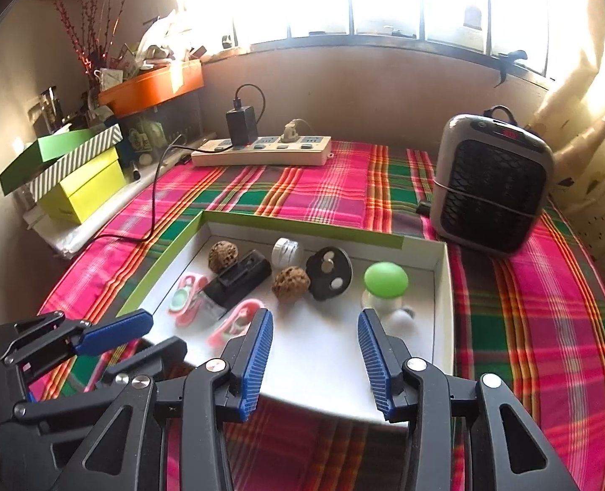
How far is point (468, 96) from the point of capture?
0.361 m

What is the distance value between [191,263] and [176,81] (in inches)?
17.52

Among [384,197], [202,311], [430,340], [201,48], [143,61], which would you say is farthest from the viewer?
[201,48]

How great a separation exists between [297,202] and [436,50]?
1.334 feet

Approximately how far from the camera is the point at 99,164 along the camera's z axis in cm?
36.9

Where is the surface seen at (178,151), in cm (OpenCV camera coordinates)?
(-29.8, -22.4, 53.9)

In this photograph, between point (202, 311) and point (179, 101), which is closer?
point (202, 311)

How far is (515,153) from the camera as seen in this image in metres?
0.151

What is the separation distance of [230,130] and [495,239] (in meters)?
0.424

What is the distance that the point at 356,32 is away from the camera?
14.91 inches

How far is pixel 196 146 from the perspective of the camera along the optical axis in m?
0.563

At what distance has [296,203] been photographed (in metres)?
0.311

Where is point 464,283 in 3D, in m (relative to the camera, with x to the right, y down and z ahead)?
(0.149, 0.035, 0.202)

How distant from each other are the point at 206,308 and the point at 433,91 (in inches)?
20.43

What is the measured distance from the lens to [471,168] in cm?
18.4

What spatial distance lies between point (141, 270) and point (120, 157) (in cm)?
45.1

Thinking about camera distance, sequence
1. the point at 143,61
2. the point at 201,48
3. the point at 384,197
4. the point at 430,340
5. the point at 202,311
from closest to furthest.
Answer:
1. the point at 430,340
2. the point at 202,311
3. the point at 384,197
4. the point at 143,61
5. the point at 201,48

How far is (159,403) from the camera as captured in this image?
0.062 m

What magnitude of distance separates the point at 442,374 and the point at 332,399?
0.101 meters

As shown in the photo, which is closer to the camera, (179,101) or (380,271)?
(380,271)

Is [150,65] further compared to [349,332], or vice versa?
[150,65]

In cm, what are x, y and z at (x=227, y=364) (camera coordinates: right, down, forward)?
(-2.5, 3.9, 7.7)

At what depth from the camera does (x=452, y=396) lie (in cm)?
6.2
